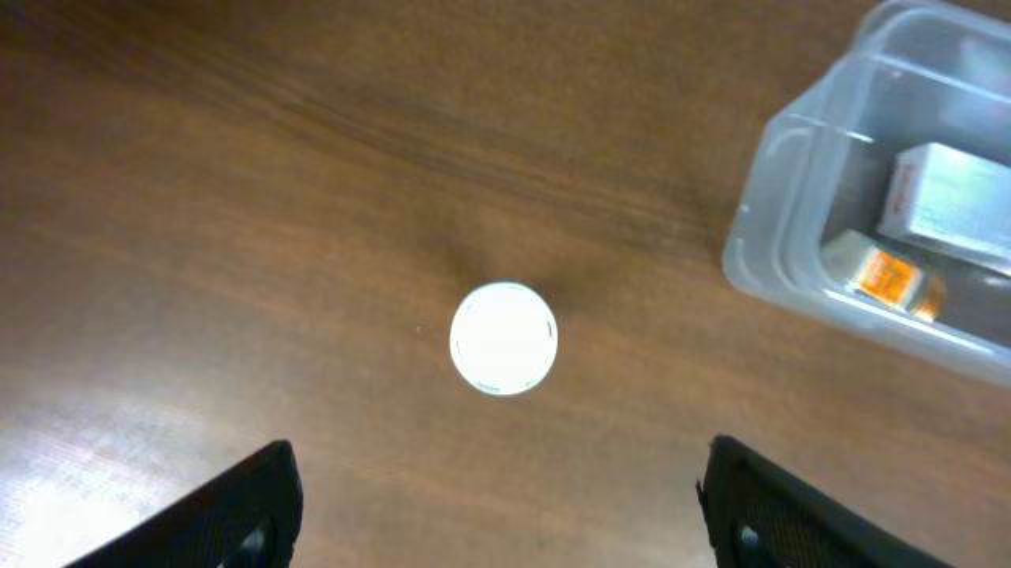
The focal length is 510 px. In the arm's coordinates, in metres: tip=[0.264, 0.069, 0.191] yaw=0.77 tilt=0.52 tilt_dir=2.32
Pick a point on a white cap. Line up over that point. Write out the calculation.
White cap: pixel (503, 332)
Where the gripper would land: (499, 405)
Offset right in the picture ≈ 0.000 m
Offset up in the picture ≈ 0.023 m
Picture right, in the arm's axes = (cos(yaw), sin(yaw)) = (cos(0.77), sin(0.77)) = (0.718, 0.696)
Picture up, in the arm's axes = (-sin(yaw), cos(yaw)) = (-0.696, 0.718)
Move = offset right · picture right + offset up · picture up = 0.000 · (0.718, 0.696) + 0.023 · (-0.696, 0.718) = (-0.016, 0.017) m
Goal = tip + move = (0.264, 0.069) + (-0.016, 0.017) = (0.248, 0.086) m
Distance to move = √((-0.016)² + 0.017²) = 0.023 m
Lined up to begin with (within 0.02 m)? 0.023 ≥ 0.02, so no
